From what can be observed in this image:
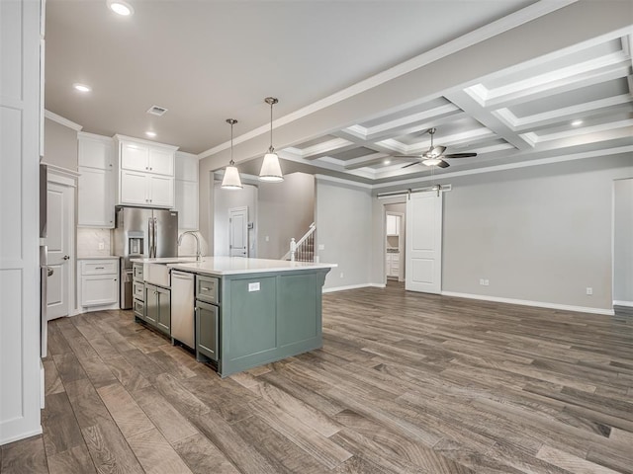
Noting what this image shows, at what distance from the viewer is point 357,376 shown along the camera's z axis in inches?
112

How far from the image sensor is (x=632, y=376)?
9.52 ft

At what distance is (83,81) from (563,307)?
25.6ft

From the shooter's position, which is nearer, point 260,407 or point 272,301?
point 260,407

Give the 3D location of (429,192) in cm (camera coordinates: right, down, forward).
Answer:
(262, -104, 760)

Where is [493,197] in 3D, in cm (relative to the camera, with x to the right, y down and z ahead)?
(358, -79, 667)

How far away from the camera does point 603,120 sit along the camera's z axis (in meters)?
4.66

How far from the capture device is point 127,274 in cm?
536

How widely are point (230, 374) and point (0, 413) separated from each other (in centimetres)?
145

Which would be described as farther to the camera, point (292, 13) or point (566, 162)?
point (566, 162)

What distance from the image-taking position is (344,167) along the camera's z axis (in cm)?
701

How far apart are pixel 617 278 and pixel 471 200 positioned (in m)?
3.09

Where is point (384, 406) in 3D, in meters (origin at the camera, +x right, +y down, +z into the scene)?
(0.48, 1.20, 2.33)

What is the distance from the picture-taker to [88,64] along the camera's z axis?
319 centimetres

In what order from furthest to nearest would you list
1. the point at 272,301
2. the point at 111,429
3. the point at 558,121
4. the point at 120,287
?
the point at 120,287 → the point at 558,121 → the point at 272,301 → the point at 111,429

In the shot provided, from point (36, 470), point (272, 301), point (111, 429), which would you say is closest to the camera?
point (36, 470)

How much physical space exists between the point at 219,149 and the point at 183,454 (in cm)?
504

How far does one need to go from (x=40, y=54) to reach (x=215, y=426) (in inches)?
99.2

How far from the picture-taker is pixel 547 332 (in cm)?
433

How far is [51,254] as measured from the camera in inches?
183

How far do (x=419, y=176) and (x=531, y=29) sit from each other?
5119 millimetres

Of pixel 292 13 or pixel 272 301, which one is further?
pixel 272 301

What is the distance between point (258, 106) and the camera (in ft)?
13.5
